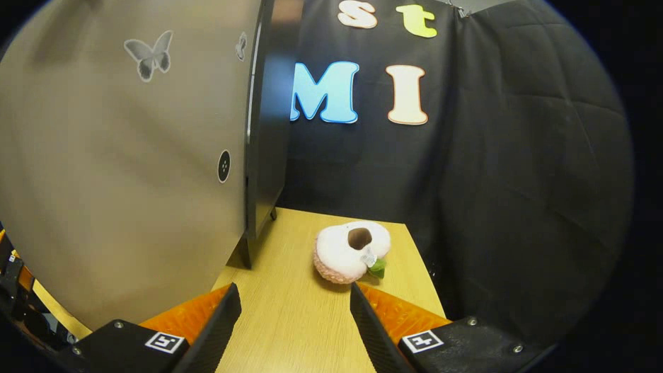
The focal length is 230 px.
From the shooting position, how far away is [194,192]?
0.620ft

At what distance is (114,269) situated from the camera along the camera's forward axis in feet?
0.258

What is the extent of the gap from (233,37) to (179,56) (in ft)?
0.389

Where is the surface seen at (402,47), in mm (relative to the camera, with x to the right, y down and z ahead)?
(328, -653, 751)

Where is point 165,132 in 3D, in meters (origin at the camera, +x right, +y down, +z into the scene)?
(-0.118, -0.046, 0.126)

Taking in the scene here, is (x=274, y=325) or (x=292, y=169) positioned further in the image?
(x=292, y=169)

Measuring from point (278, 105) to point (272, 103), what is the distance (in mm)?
56

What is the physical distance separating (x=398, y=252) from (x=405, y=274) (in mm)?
93

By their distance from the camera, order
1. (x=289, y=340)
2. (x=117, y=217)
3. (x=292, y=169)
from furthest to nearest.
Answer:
(x=292, y=169) → (x=289, y=340) → (x=117, y=217)

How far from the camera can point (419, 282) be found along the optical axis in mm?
456

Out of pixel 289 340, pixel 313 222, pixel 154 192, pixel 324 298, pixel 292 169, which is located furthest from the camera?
pixel 292 169

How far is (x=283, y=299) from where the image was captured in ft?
1.236

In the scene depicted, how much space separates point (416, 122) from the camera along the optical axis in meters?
0.786

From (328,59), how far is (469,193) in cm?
76.8

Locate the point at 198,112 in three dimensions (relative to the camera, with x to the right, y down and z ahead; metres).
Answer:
(-0.118, -0.077, 0.168)

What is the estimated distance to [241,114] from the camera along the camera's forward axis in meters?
0.283

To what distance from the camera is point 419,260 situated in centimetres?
53.8

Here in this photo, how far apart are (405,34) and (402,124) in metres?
0.504

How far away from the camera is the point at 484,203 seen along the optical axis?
0.632 metres

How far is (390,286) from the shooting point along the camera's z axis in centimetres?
44.5

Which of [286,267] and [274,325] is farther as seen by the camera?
[286,267]

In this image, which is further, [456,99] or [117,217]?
[456,99]

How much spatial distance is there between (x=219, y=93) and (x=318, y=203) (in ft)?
2.223
